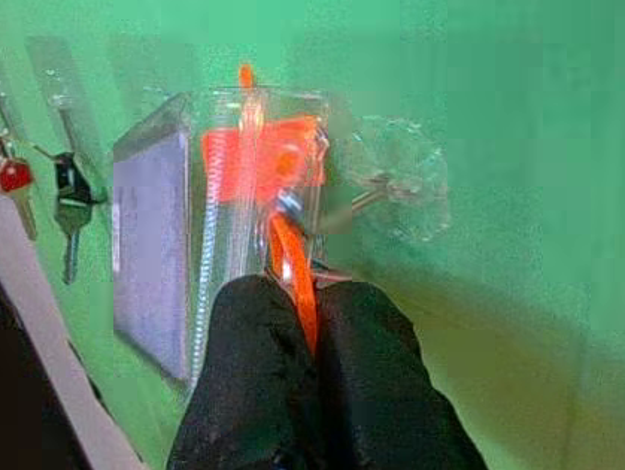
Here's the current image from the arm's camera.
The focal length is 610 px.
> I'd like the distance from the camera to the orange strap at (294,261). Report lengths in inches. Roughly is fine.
4
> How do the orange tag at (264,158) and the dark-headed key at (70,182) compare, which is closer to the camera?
orange tag
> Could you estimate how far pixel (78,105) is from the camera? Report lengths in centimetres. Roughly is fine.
26
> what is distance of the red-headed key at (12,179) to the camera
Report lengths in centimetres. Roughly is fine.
36
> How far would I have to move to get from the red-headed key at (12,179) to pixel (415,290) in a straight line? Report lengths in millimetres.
305
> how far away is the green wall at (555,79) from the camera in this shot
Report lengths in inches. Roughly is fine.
4
